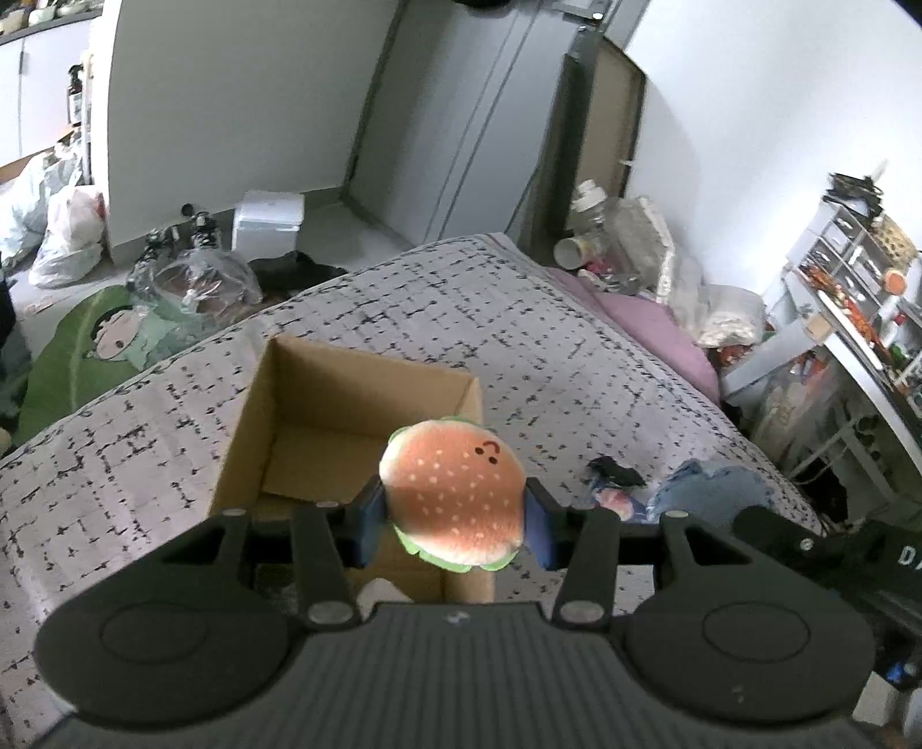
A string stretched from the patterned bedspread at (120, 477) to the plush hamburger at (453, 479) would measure 0.277 m.
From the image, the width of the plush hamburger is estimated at 0.042 m.
